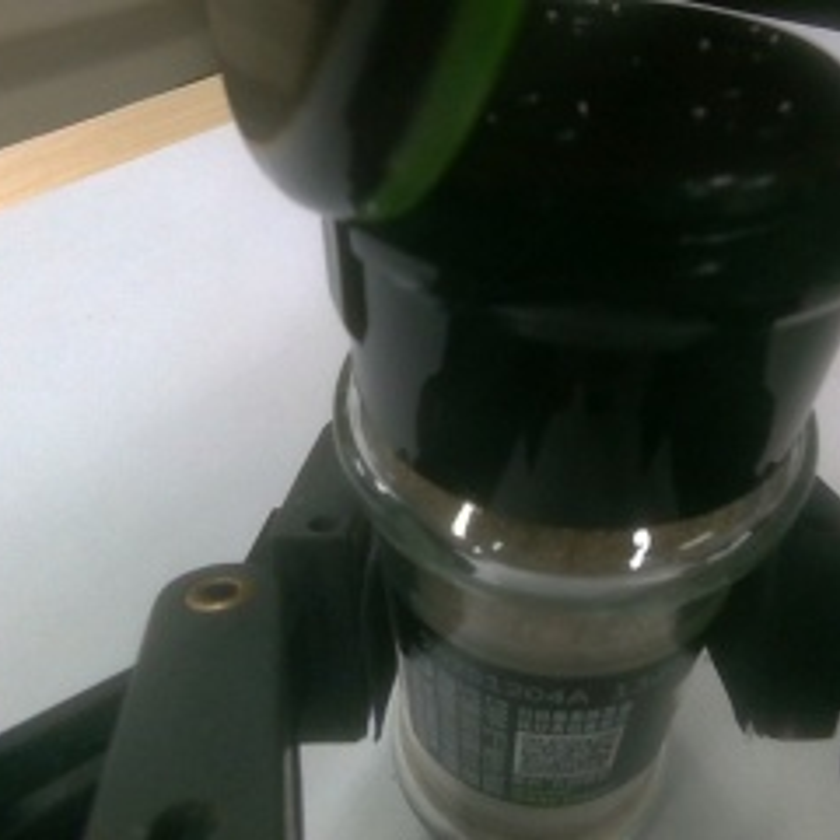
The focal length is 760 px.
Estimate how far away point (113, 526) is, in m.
0.156
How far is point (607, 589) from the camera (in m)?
0.053
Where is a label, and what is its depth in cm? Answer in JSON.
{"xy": [544, 740], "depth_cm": 7.0}
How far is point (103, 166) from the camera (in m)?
0.330
